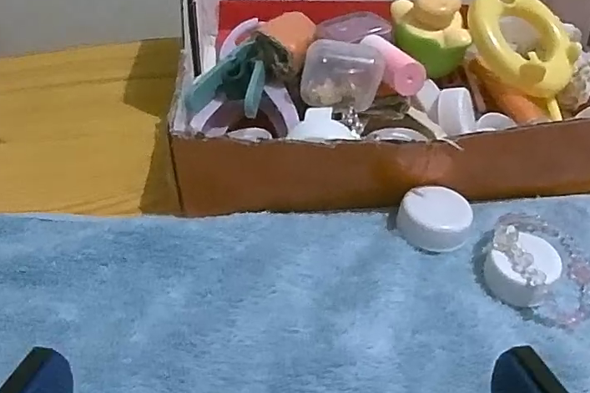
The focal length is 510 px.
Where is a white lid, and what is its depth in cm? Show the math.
Position in the image: (435, 218)
Edges: (399, 207), (470, 230)
Span in pixels = √((470 - 399)² + (230 - 207)²) = 75 px
Physical span ≈ 3.1 cm
Depth = focal length · physical span / span in pixels = 510 · 3.1 / 75 = 21.1 cm
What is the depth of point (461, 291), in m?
0.187
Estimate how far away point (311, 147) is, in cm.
19.4
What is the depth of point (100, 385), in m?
0.157
